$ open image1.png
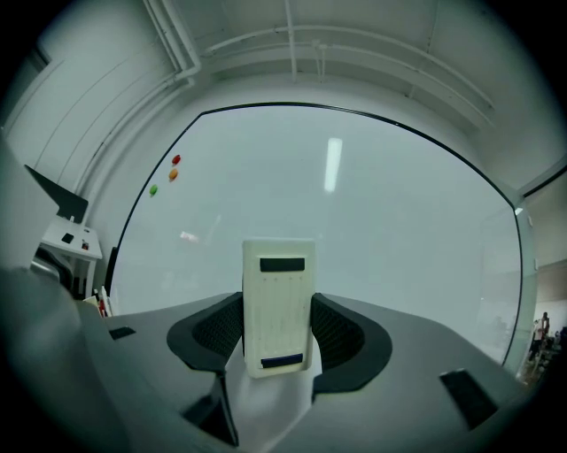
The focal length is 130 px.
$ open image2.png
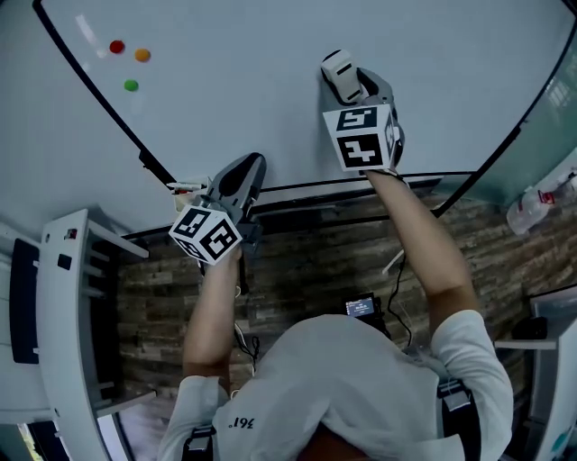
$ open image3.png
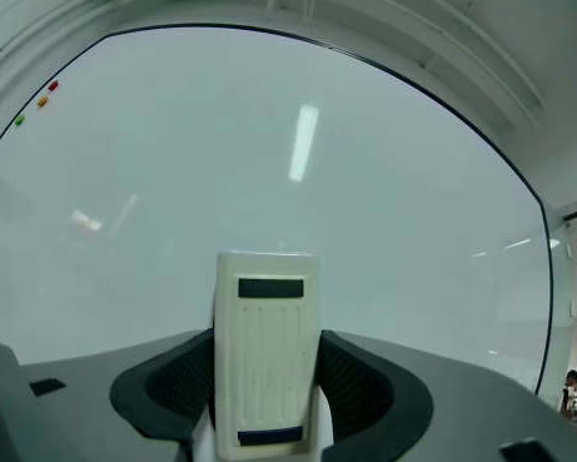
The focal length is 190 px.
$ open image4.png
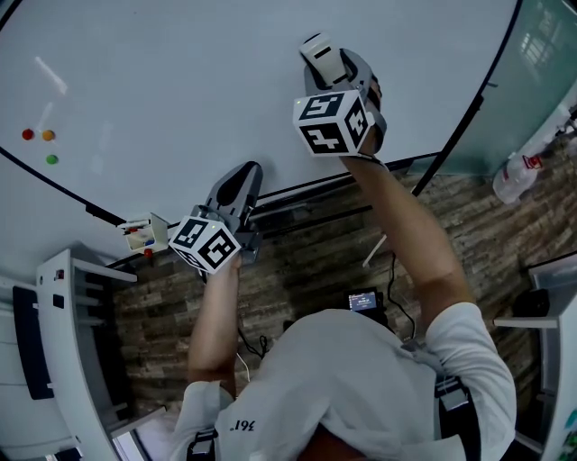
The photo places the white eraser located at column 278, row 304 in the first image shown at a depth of 8.1 cm.
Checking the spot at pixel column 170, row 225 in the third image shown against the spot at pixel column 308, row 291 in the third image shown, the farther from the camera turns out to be the spot at pixel column 170, row 225 in the third image shown.
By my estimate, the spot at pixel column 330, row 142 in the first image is 21.7 cm from the camera.
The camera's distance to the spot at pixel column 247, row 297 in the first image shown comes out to 7.9 cm.
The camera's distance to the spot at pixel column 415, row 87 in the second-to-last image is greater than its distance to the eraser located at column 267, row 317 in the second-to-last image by 15.6 cm.
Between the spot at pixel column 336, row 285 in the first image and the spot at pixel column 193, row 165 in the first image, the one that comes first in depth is the spot at pixel column 336, row 285 in the first image.
